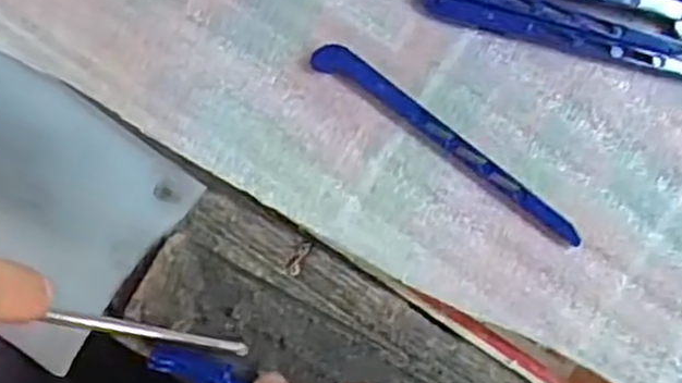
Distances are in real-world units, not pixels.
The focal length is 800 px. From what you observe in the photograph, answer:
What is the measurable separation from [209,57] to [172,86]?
18 millimetres

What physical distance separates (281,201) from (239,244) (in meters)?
0.024

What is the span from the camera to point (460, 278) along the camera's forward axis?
12.02 inches

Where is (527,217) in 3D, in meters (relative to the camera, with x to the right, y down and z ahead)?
(0.072, 0.010, 0.307)

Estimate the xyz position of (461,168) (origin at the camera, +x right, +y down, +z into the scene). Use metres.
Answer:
(0.046, -0.009, 0.308)

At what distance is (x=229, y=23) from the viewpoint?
1.022 feet

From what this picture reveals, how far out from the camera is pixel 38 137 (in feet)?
1.008

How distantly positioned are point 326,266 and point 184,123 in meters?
0.076

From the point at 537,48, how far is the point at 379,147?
73 millimetres

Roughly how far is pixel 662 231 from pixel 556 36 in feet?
0.282

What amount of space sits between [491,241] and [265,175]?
0.296ft

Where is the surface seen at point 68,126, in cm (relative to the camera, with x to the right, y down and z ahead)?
(-10.2, -2.4, 30.8)

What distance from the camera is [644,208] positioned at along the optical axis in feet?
1.007

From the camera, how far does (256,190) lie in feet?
1.002

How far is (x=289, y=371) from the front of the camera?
289 millimetres

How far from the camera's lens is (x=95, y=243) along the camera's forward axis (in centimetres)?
30.2

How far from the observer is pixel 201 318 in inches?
11.38

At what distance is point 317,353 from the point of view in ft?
0.956
